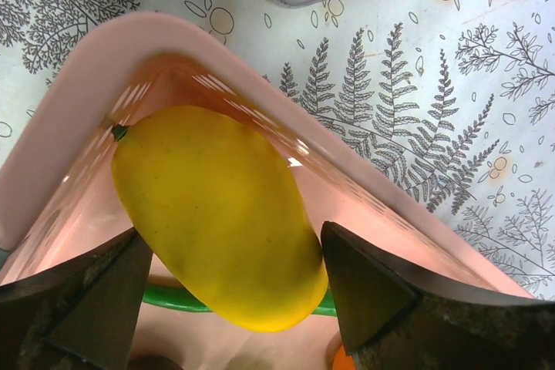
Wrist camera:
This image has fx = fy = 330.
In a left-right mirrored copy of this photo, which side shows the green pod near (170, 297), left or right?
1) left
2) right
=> 2
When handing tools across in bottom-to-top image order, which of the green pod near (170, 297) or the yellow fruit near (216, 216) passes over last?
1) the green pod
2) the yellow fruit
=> 2
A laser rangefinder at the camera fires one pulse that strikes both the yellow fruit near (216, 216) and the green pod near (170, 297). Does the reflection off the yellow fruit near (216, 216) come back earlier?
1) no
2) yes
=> 2
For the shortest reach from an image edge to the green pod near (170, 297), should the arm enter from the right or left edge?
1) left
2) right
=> 1
